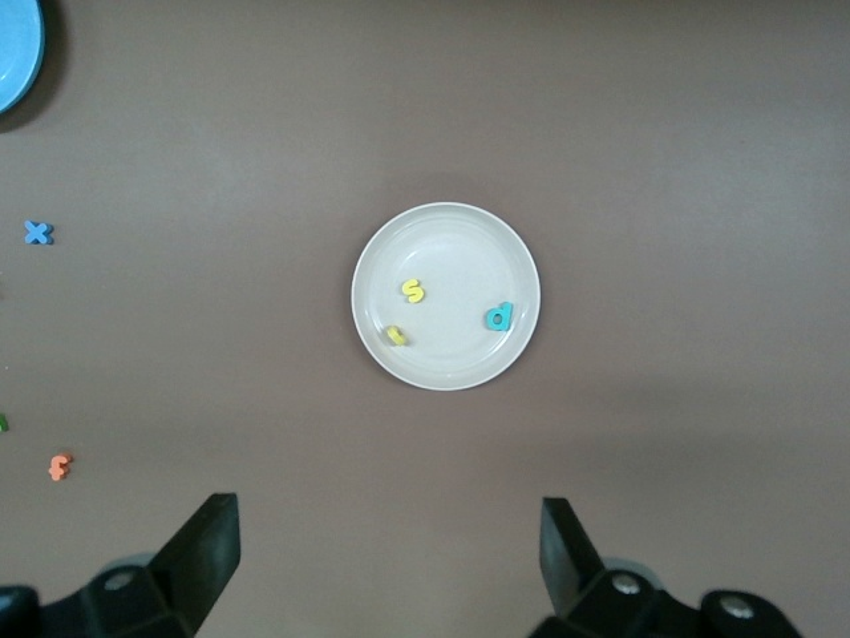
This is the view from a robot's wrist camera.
the beige plate @ [452, 254] L-R distance from jaws ... right by 4.0 centimetres
gripper advance to level with the beige plate @ [452, 254] ... 40.2 centimetres
